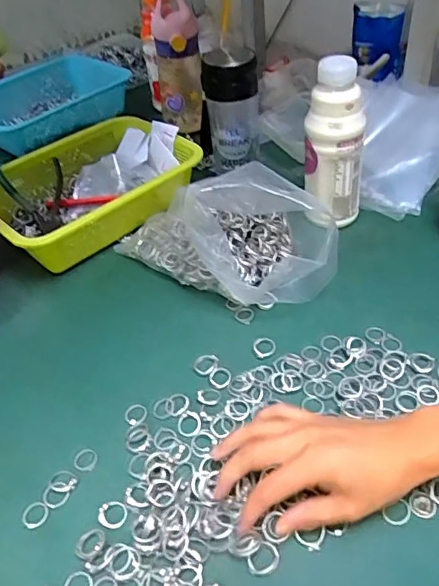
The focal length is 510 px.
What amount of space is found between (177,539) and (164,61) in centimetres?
67.8

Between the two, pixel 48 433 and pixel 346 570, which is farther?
pixel 48 433

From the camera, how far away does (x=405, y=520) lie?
375 mm

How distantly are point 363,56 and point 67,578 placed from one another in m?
2.233

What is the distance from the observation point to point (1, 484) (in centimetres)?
42.6

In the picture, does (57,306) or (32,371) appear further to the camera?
(57,306)

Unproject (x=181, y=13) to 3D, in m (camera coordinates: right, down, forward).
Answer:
(-0.059, -0.428, 0.765)

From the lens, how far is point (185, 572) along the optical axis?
14.28 inches

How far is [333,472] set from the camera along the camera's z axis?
1.121ft

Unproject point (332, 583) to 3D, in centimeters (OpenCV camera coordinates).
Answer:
(7.6, 19.4, 35.0)

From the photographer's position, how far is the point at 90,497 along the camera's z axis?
411mm

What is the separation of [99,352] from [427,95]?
1.862 feet

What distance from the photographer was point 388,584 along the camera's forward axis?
1.139 feet

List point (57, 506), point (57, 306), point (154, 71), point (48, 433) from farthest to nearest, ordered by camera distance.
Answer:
point (154, 71), point (57, 306), point (48, 433), point (57, 506)

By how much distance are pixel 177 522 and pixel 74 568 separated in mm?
77

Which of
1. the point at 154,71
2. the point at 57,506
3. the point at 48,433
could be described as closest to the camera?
the point at 57,506

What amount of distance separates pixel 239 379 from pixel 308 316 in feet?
0.320

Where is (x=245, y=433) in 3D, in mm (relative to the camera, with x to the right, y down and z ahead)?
(20, 105, 389)

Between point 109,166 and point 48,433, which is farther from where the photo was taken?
point 109,166

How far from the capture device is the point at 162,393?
47.6 centimetres

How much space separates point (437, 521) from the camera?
0.372 meters

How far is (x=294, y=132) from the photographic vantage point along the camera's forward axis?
0.825m

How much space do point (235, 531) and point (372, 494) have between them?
10.4cm
